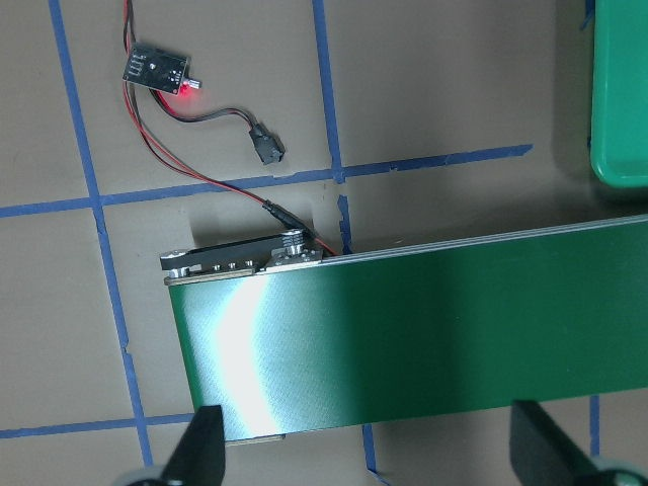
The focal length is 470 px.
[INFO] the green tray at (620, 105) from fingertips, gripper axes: right 258 mm, up 155 mm, forward 296 mm
